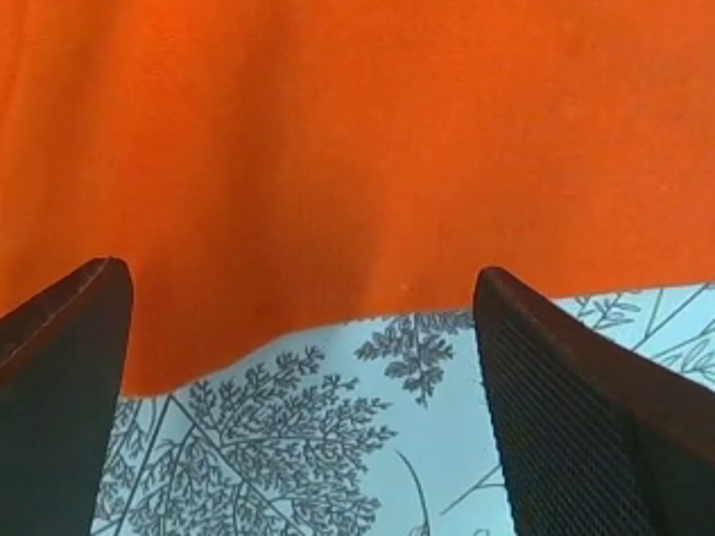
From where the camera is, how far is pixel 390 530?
22.3 cm

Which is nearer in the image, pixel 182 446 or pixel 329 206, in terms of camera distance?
pixel 329 206

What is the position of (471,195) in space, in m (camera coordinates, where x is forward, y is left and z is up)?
(0.187, -0.024, 0.015)

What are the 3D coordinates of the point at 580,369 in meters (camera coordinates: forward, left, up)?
(0.099, -0.024, -0.011)

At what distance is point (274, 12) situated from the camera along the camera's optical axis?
16.3 cm

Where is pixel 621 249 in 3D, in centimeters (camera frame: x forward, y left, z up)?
(19.8, -5.8, 0.4)

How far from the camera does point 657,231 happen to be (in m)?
0.198

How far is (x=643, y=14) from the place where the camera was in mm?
176

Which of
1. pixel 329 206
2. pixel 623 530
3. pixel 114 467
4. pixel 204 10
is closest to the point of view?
pixel 623 530

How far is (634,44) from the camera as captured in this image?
178 mm

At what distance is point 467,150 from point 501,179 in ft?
0.034

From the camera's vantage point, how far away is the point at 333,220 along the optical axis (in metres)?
0.183

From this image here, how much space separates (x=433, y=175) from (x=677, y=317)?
7.1cm

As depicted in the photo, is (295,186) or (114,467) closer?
(295,186)

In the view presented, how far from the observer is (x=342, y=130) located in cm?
17.5

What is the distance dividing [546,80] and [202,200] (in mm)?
73

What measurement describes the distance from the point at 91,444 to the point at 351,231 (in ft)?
0.248

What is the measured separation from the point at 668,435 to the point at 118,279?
0.308ft

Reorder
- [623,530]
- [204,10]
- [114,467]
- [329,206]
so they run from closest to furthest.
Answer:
[623,530] < [204,10] < [329,206] < [114,467]

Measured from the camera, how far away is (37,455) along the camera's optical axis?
102mm

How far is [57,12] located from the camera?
0.153 m

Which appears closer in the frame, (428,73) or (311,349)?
(428,73)
